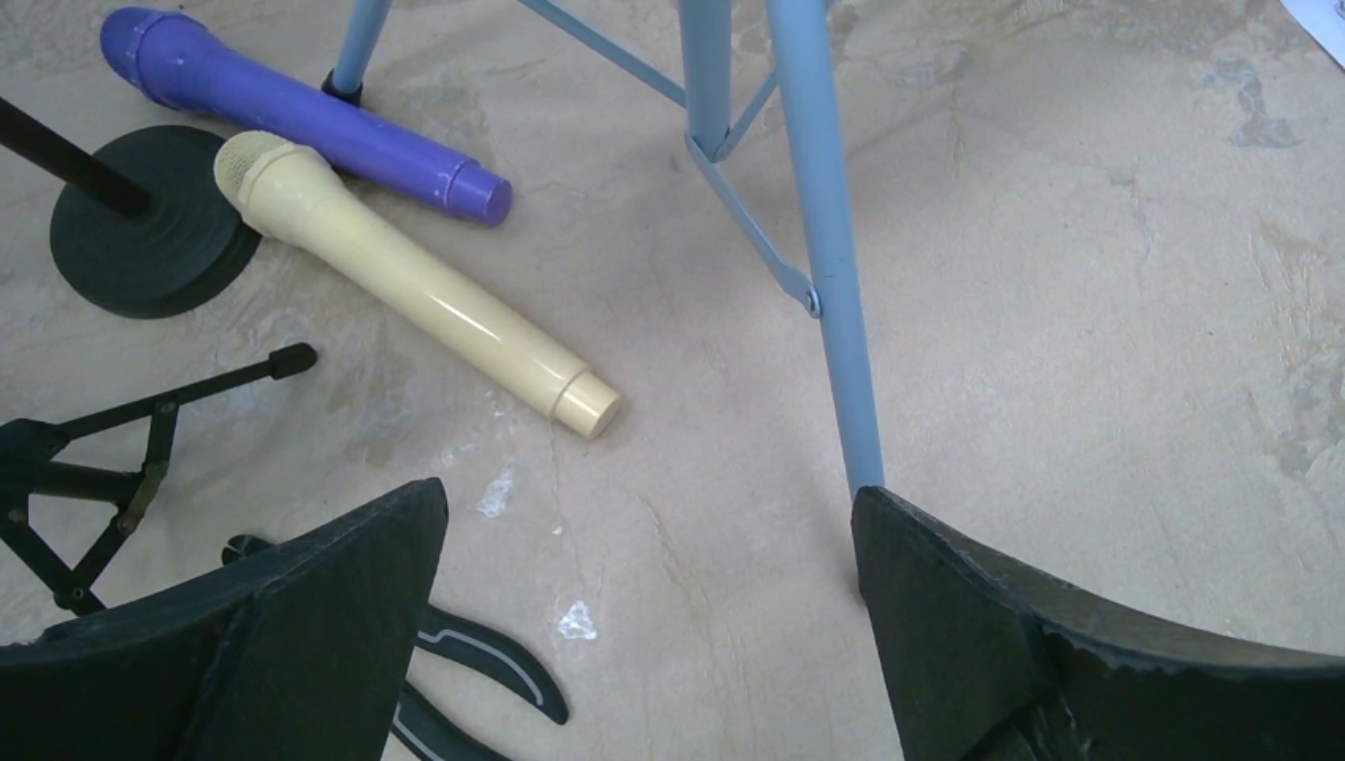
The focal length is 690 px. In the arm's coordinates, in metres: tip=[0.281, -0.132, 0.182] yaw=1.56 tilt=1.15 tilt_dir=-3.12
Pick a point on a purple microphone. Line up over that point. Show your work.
Purple microphone: at (165, 54)
Where the gripper would land: (694, 551)
Offset right in the picture ≈ -0.271 m
Offset up in the picture ≈ 0.246 m
Picture right, in the arm's axes = (cos(yaw), sin(yaw)) = (cos(1.56), sin(1.56)) = (0.011, 1.000)
Picture up, in the arm's axes = (-sin(yaw), cos(yaw)) = (-1.000, 0.011)
Move = offset right * picture right + offset up * picture up = -0.271 * (0.011, 1.000) + 0.246 * (-1.000, 0.011) = (-0.249, -0.268) m
Target = tip + move = (0.281, -0.132) + (-0.249, -0.268) = (0.032, -0.400) m
Length of the move = sqrt((-0.249)^2 + (-0.268)^2) = 0.366 m
Lined up already (within 0.02 m)? 0.366 >= 0.02, so no
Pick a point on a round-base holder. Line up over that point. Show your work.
Round-base holder: at (151, 262)
Where the gripper would land: (694, 551)
Offset right in the picture ≈ -0.278 m
Offset up in the picture ≈ 0.142 m
Picture right, in the arm's axes = (cos(yaw), sin(yaw)) = (cos(1.56), sin(1.56)) = (0.011, 1.000)
Picture up, in the arm's axes = (-sin(yaw), cos(yaw)) = (-1.000, 0.011)
Move = offset right * picture right + offset up * picture up = -0.278 * (0.011, 1.000) + 0.142 * (-1.000, 0.011) = (-0.145, -0.276) m
Target = tip + move = (0.281, -0.132) + (-0.145, -0.276) = (0.136, -0.408) m
Length of the move = sqrt((-0.145)^2 + (-0.276)^2) = 0.312 m
Lined up already (within 0.02 m)? 0.312 >= 0.02, so no
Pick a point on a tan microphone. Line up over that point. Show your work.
Tan microphone: at (278, 181)
Where the gripper would land: (694, 551)
Offset right in the picture ≈ -0.197 m
Offset up in the picture ≈ 0.169 m
Picture right, in the arm's axes = (cos(yaw), sin(yaw)) = (cos(1.56), sin(1.56)) = (0.011, 1.000)
Picture up, in the arm's axes = (-sin(yaw), cos(yaw)) = (-1.000, 0.011)
Move = offset right * picture right + offset up * picture up = -0.197 * (0.011, 1.000) + 0.169 * (-1.000, 0.011) = (-0.171, -0.195) m
Target = tip + move = (0.281, -0.132) + (-0.171, -0.195) = (0.110, -0.327) m
Length of the move = sqrt((-0.171)^2 + (-0.195)^2) = 0.259 m
Lined up already (within 0.02 m)? 0.259 >= 0.02, so no
